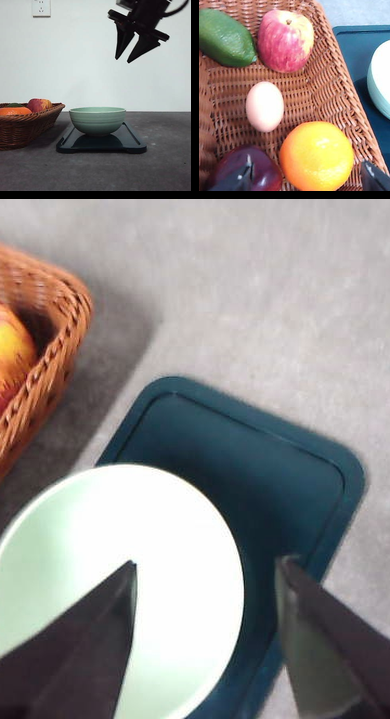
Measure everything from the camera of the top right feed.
farther of the egg near (265, 106) and point (245, 14) - point (245, 14)
distance camera to point (303, 105) - 13 in
camera-to-point (233, 118) distance - 12 in
point (334, 43) camera range - 13 in
point (229, 185) distance from lens - 4 in
closest to lens, point (342, 66) or point (342, 9) - point (342, 66)
distance from point (229, 185) to the egg near (265, 106) - 7 in
